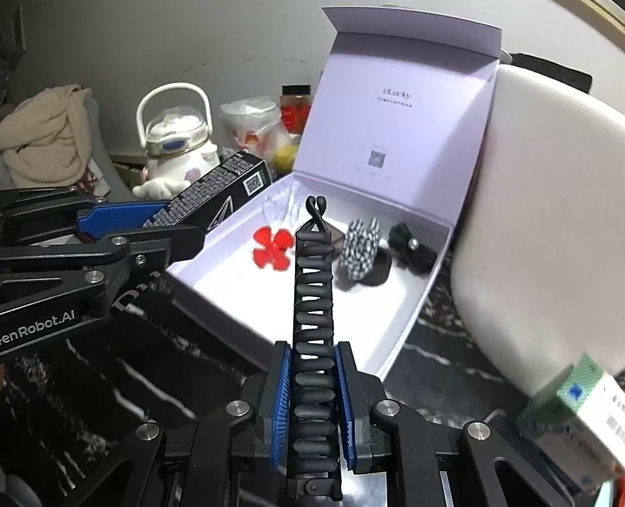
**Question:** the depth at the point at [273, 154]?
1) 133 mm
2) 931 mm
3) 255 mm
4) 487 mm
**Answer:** 4

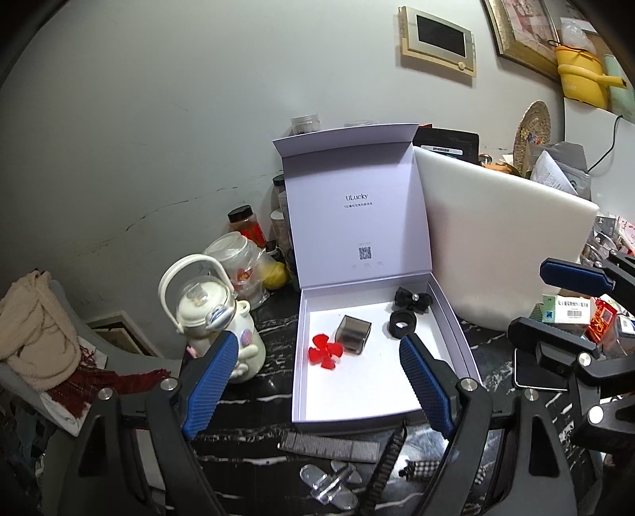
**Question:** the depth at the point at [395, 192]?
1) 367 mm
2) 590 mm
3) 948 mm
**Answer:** 1

